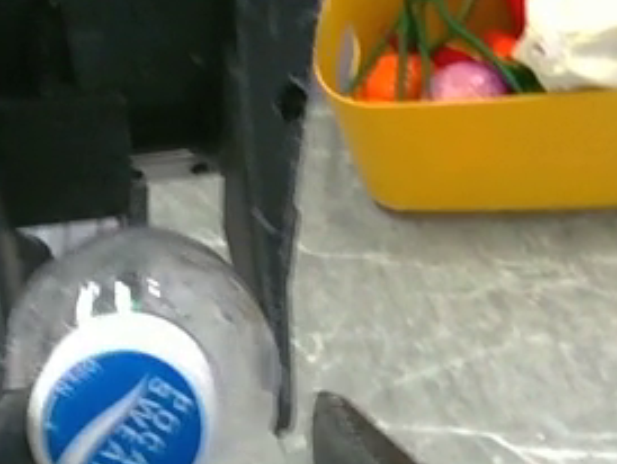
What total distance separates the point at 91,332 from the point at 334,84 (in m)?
0.515

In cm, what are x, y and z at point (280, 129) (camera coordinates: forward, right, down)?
(21.8, -0.7, -2.5)

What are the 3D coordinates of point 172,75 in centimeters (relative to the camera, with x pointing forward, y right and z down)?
(23.3, -3.6, -4.1)

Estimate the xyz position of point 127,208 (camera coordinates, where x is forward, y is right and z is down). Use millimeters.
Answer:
(260, -54, -7)

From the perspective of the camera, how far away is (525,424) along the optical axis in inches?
20.85

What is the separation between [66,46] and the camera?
0.224 m

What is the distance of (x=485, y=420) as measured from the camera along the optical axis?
537mm

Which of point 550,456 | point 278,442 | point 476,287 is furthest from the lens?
point 476,287

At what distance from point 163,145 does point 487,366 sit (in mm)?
360

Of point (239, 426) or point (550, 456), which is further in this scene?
point (550, 456)

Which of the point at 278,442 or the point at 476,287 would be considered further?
the point at 476,287

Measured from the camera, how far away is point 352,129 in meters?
0.602

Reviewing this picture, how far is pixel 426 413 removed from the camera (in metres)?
0.548

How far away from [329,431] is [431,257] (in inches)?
20.22

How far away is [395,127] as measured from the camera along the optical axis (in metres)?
0.579

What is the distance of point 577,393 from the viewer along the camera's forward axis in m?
0.538

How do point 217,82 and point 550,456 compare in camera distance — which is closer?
point 217,82

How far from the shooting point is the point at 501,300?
59.4 cm

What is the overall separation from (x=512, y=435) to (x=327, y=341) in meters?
0.137

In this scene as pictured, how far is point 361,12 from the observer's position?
695 millimetres

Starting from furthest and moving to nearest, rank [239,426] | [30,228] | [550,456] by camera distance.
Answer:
[550,456] > [30,228] > [239,426]

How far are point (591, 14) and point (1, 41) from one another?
376 millimetres

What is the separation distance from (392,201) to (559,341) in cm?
15.3
